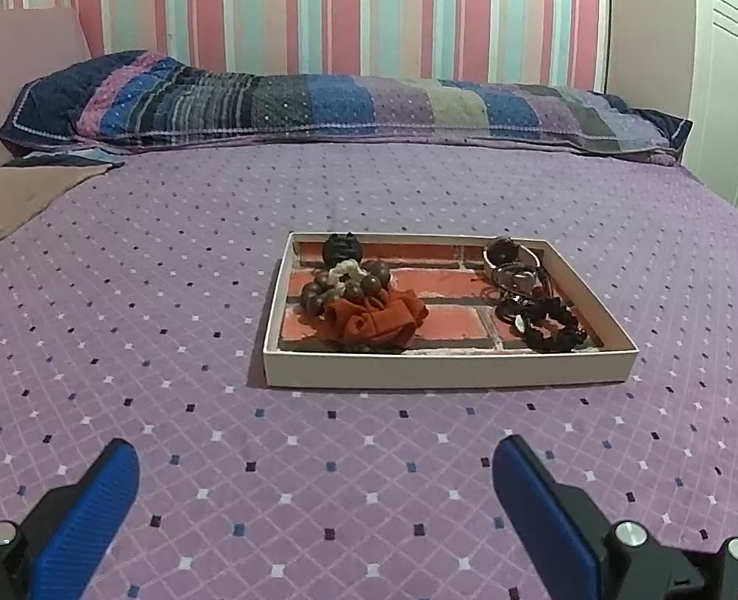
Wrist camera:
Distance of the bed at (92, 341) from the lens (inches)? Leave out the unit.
14.9

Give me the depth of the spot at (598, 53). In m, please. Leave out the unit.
1.641

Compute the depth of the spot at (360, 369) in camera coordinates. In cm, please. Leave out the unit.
34.5

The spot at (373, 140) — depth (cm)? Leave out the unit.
113.9

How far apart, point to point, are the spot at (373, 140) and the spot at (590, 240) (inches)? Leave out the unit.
26.2

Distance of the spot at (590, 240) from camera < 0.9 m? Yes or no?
yes

